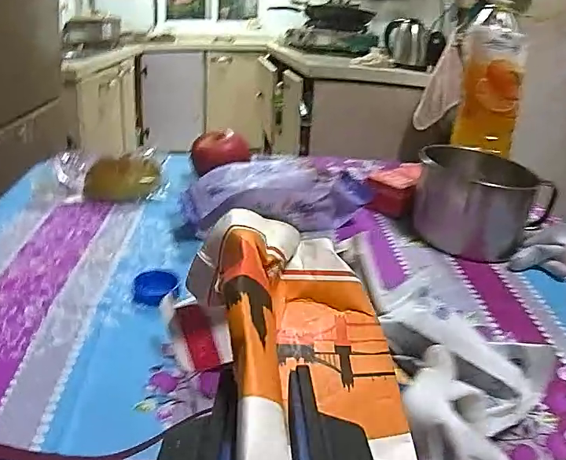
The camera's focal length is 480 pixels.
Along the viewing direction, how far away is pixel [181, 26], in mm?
3237 mm
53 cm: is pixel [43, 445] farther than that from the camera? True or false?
False
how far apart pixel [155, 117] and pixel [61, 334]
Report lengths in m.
2.848 m
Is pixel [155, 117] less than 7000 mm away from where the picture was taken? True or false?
True
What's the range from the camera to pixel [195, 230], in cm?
49.5 cm
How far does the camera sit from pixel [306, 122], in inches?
66.4 in
